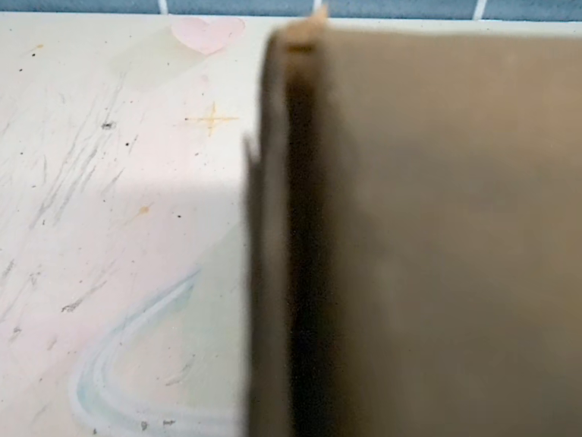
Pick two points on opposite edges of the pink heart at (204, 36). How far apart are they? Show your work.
Real span ≈ 4.6 cm
Edge pixels: (174, 36), (238, 36)
Span in pixels = 238 − 174 = 64 px
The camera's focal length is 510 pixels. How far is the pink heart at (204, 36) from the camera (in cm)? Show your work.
Depth = focal length × real span ÷ span in pixels = 510 × 4.6 ÷ 64 = 36.7 cm
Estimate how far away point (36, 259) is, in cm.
24.5
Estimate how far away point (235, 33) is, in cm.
36.4
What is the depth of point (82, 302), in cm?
22.9
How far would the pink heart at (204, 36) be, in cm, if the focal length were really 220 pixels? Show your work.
Depth = focal length × real span ÷ span in pixels = 220 × 4.6 ÷ 64 = 15.8 cm
